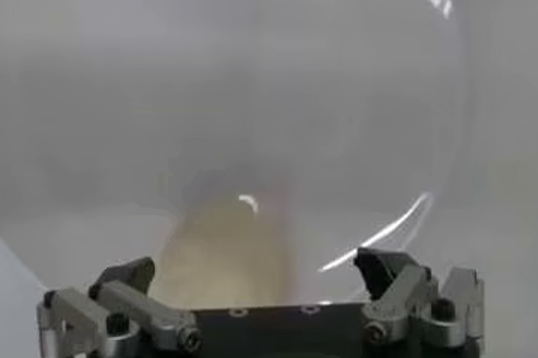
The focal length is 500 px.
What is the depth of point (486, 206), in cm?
35.4
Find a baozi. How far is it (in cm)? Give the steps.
Location: (226, 257)
Edge pixels: (158, 254), (289, 250)
Apparent size = sqrt((289 - 158)^2 + (254 - 250)^2) = 131 px
Real size ≈ 8.5 cm
Distance from the camera = focal length * real size / apparent size = 500 * 8.5 / 131 = 32.4 cm
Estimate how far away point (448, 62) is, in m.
0.337
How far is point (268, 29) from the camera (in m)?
0.318
